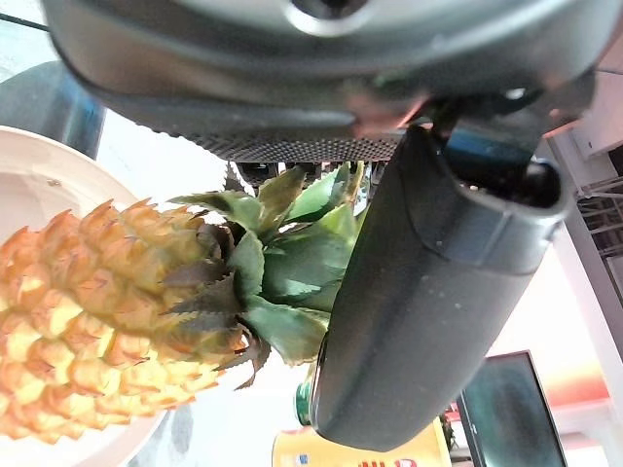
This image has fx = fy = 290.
camera-to-point at (17, 73) distance:
18.9 centimeters
the point at (77, 448) depth value:
15.4 centimeters
proximity winner the point at (382, 190) vs the point at (166, 260):
the point at (382, 190)
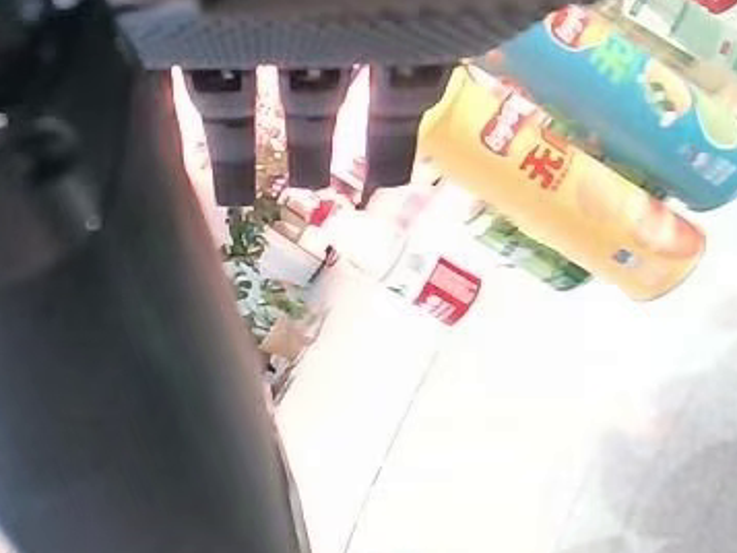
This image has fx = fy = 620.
camera-to-point at (500, 69) distance:
42.9 centimeters
the point at (110, 391) depth value:
7.0 centimeters
proximity winner the point at (257, 506) vs the point at (56, 448):
the point at (56, 448)
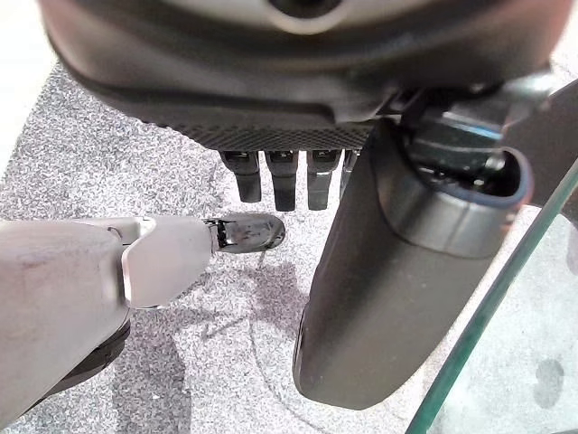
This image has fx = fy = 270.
camera-to-point at (105, 205) distance:
46.6 centimeters
the point at (228, 28) depth value:
4.1 centimeters
proximity winner the point at (492, 71) vs the point at (330, 272):
the point at (492, 71)
